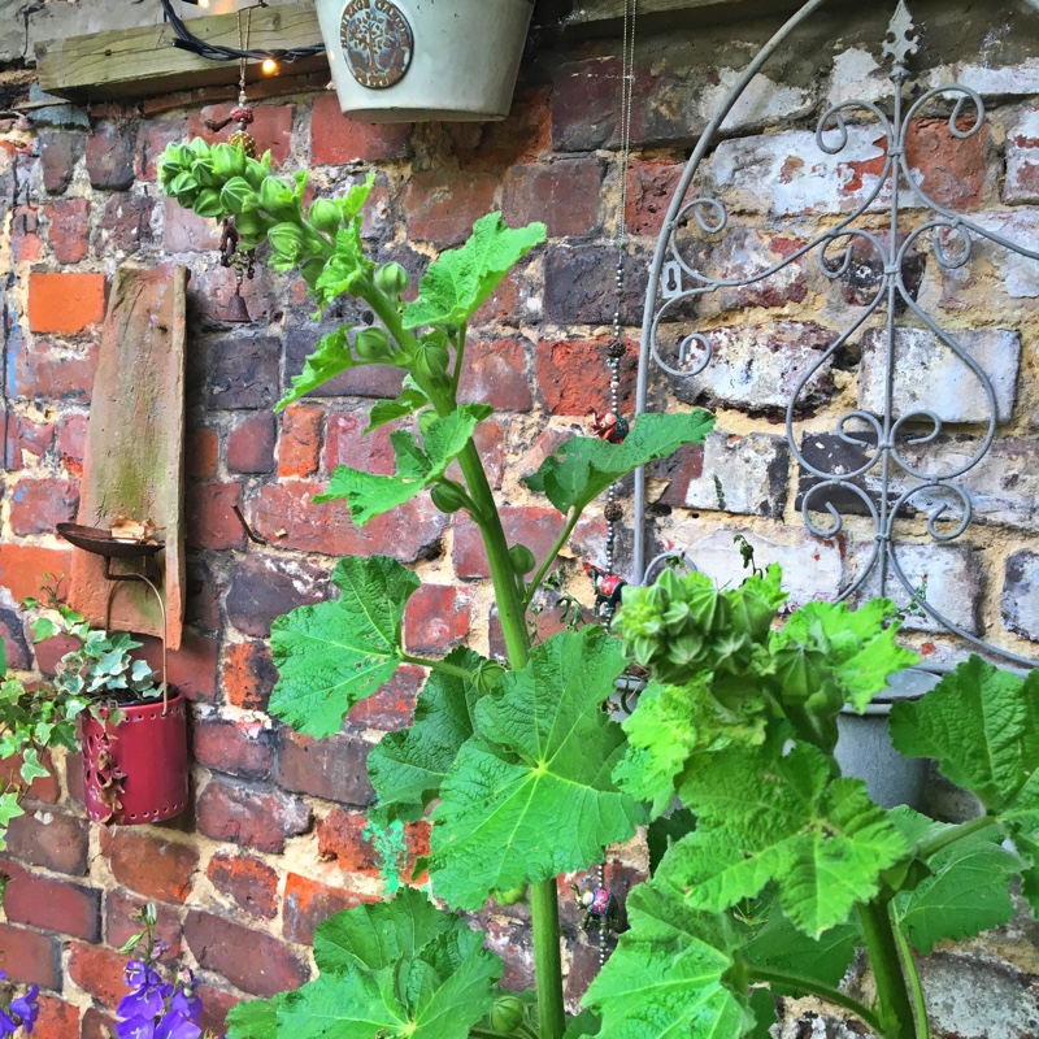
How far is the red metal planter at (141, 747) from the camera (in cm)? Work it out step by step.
Edges: (134, 702), (134, 824)
Actual size ≈ 16.5 cm
Apparent size = 824 - 702 = 122 px
Focal length ≈ 1020 px
Distance = focal length · actual size / apparent size = 1020 · 16.5 / 122 = 138.0 cm
